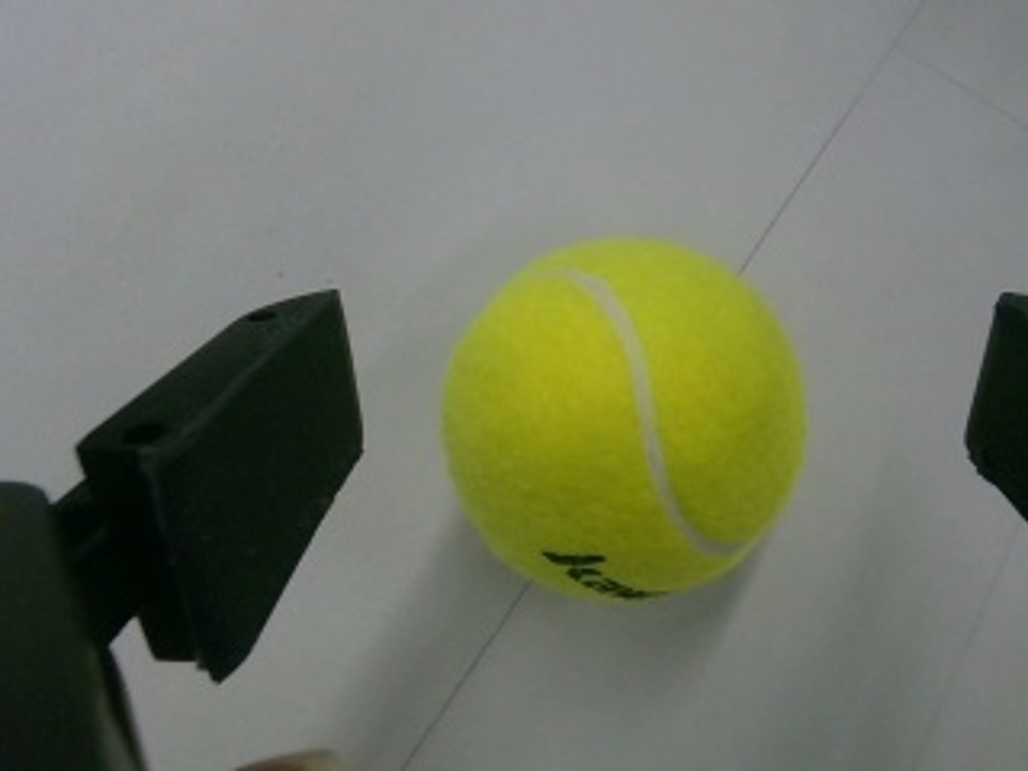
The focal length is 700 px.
| depth of the tennis ball | 0.101 metres |
| width of the tennis ball | 0.060 metres |
